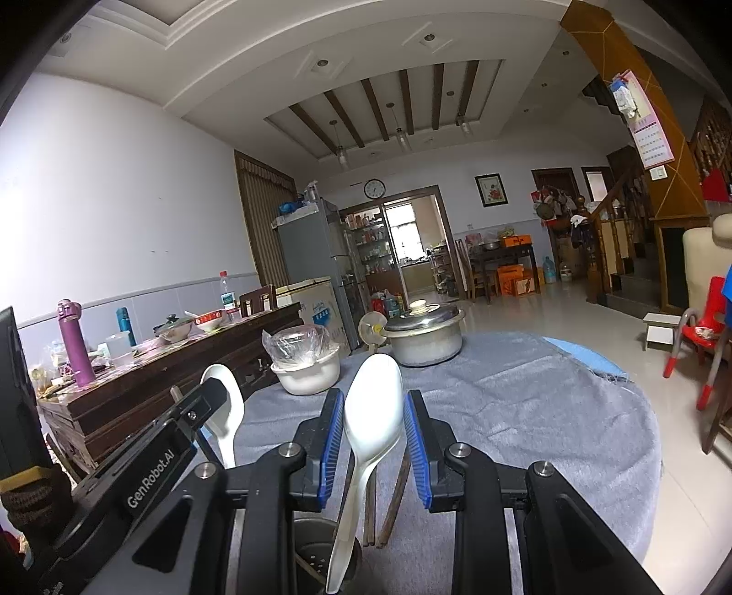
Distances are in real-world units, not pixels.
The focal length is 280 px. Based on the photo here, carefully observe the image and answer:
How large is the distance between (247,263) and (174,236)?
36.85 inches

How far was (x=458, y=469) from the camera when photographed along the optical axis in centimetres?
7.2

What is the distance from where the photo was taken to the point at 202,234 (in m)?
1.935

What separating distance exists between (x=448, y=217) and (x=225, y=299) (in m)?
4.255

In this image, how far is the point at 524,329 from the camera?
2.383 m

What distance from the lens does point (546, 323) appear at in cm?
235.4

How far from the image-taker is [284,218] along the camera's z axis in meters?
3.114

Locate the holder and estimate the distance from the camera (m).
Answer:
(316, 549), 0.155 m

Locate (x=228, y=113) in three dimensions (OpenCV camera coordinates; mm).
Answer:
(-1352, -1997, 1870)

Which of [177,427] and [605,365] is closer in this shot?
[177,427]

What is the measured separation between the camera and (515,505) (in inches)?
2.47

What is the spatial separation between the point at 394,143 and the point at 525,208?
251.8cm

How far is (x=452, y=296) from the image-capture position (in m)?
4.920

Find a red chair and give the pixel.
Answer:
[700, 338]

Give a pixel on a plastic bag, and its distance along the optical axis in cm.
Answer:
(305, 361), 63.1 cm

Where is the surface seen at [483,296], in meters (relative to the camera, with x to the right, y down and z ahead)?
(1.856, -0.442, 4.377)

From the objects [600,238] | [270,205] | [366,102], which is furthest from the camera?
[270,205]

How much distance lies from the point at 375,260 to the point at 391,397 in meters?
4.963

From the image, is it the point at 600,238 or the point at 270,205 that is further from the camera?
the point at 270,205

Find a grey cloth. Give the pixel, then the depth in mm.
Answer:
(525, 412), 359 mm

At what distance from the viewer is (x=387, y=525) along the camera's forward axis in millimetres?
236

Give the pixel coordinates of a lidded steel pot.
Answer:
[422, 333]
